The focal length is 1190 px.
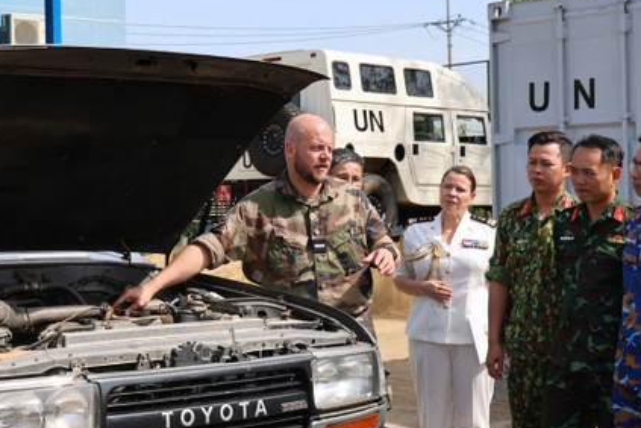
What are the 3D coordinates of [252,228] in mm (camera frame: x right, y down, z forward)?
(-294, 62, 5098)

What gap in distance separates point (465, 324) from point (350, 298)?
88cm

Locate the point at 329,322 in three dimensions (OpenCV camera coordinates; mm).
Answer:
(33, 400, 4410)

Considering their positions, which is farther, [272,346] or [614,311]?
[614,311]

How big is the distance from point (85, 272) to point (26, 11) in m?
14.8

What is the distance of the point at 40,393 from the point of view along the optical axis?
3402 mm

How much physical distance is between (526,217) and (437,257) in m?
0.62

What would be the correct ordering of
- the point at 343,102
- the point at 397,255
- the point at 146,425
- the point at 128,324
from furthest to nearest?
the point at 343,102
the point at 397,255
the point at 128,324
the point at 146,425

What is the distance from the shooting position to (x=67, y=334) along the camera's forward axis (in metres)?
3.80

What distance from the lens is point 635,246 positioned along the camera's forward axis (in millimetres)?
4663

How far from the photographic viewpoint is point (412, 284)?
5.82m

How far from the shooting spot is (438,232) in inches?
236

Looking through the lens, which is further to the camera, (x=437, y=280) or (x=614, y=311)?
(x=437, y=280)

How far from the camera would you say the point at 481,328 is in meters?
5.81

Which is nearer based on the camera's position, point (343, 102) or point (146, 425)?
point (146, 425)

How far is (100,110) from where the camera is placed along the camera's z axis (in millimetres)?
4524

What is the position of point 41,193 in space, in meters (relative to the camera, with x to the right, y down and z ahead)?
(-1.14, -0.08, 4.78)

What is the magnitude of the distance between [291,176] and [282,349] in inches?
49.0

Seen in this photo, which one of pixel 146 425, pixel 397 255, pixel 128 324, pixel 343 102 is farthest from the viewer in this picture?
pixel 343 102

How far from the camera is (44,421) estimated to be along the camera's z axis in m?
3.41

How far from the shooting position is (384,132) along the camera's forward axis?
59.0ft

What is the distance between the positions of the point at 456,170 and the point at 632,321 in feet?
5.16

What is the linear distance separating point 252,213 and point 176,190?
35 centimetres
